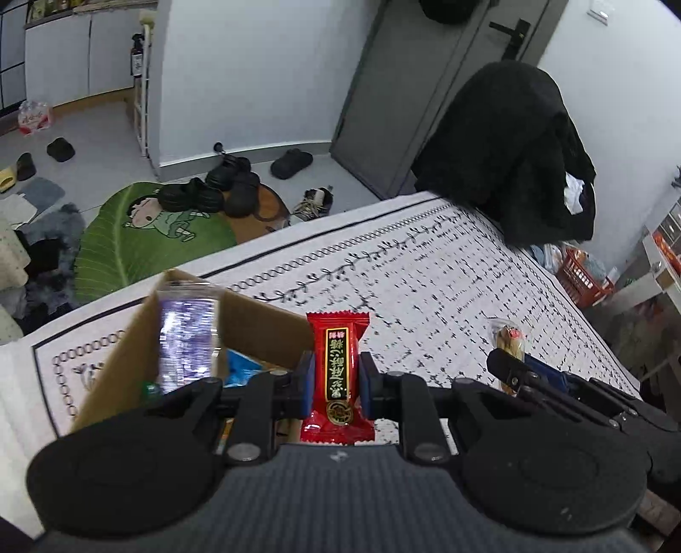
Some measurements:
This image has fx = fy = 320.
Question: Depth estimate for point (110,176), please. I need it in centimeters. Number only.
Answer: 103.5

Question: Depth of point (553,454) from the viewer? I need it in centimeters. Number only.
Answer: 4.9

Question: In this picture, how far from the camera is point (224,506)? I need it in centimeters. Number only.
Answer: 4.3

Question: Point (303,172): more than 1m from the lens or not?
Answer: Yes

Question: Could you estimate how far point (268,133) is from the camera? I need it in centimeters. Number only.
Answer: 128.6

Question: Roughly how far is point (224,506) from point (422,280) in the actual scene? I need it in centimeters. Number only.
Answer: 43.9

